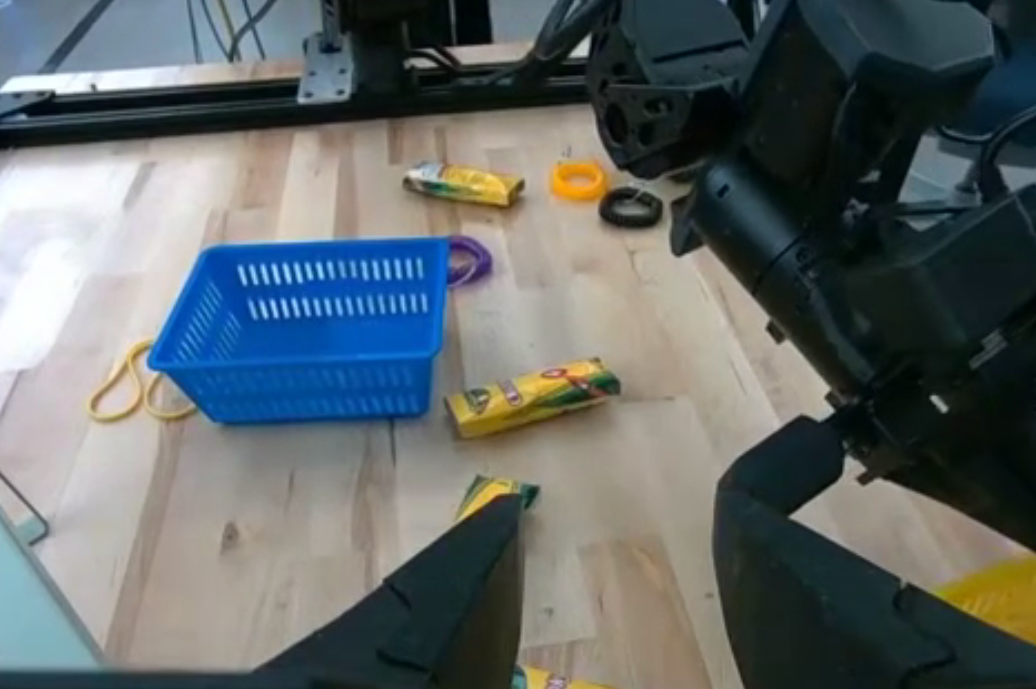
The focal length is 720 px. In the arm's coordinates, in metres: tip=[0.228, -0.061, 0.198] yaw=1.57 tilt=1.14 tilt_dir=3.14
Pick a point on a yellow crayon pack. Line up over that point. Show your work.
Yellow crayon pack: at (496, 407)
Going straight down, the gripper lands: below the picture
Gap right in the picture ≈ -0.045 m
Gap up in the picture ≈ 0.213 m
Picture right, in the arm's axes = (cos(yaw), sin(yaw)) = (cos(1.57), sin(1.57)) = (0.001, 1.000)
Picture up, in the arm's axes = (-sin(yaw), cos(yaw)) = (-1.000, 0.001)
Move = gap right × picture right + gap up × picture up = -0.045 × (0.001, 1.000) + 0.213 × (-1.000, 0.001) = (-0.213, -0.045) m
Target = tip + move = (0.228, -0.061) + (-0.213, -0.045) = (0.015, -0.106) m
Length of the move = √((-0.213)² + (-0.045)²) = 0.218 m
Already lined up (within 0.02 m)? 0.218 ≥ 0.02, so no
